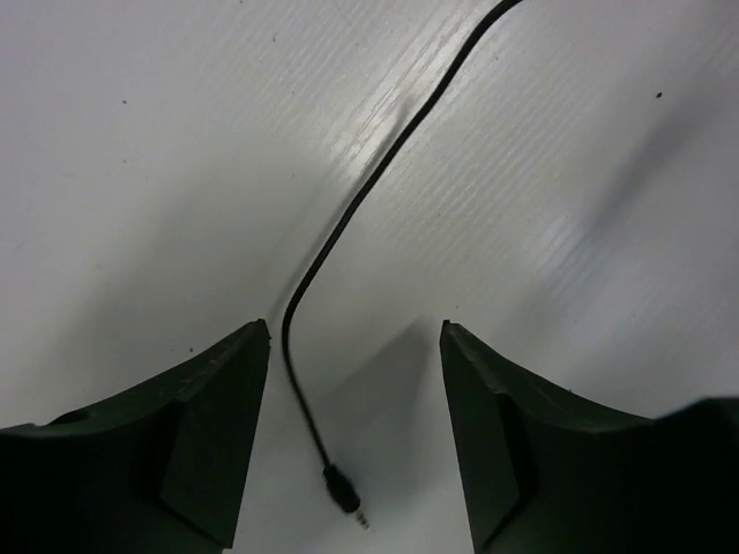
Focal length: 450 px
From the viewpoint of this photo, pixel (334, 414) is 166 millimetres away.
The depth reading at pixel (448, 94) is 153 millimetres.
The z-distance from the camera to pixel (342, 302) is 160 millimetres.
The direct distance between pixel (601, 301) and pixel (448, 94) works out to 97 millimetres.
